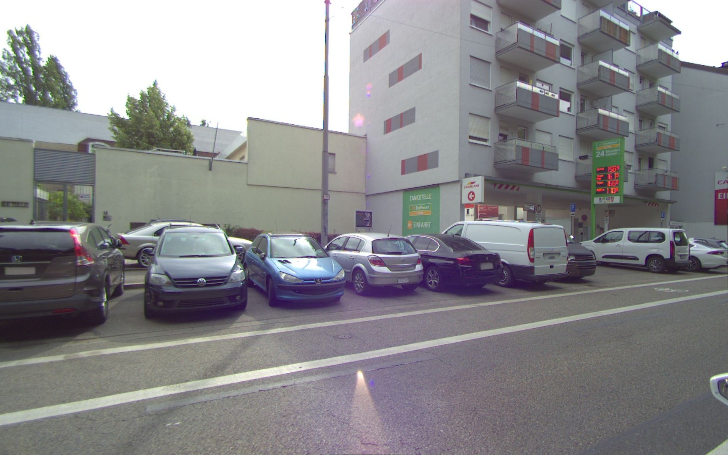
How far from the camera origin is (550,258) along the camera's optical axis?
10.8m

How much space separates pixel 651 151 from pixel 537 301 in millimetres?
28846

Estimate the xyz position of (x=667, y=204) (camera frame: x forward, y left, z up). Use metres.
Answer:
(32.45, -26.18, 2.13)

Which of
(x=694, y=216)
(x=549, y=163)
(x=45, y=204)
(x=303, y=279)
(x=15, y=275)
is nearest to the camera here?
(x=15, y=275)

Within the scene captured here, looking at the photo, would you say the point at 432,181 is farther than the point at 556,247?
Yes

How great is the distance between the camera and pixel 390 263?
8919mm

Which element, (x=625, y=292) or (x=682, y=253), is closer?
(x=625, y=292)

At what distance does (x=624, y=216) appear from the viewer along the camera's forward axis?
32632mm

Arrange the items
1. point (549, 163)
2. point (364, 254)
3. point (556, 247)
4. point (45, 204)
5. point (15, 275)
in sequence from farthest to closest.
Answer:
point (45, 204)
point (549, 163)
point (556, 247)
point (364, 254)
point (15, 275)

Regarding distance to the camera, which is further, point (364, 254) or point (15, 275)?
point (364, 254)

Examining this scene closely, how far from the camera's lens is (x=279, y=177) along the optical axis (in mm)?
23446

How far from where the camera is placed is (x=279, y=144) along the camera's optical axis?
23422mm

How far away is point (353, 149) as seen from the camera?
85.7 feet

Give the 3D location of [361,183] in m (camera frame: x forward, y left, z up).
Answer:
(26.52, 0.36, 3.19)

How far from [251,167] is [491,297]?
17723mm

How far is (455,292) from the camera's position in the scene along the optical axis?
9464mm

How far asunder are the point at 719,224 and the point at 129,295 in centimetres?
3939

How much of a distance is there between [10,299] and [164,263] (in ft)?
6.39

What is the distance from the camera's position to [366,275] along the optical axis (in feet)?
29.2

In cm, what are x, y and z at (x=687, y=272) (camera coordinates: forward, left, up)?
(1504, -1292, -163)

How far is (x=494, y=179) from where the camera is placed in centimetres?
1969

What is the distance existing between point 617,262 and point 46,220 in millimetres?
33100

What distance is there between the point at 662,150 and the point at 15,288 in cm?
3863
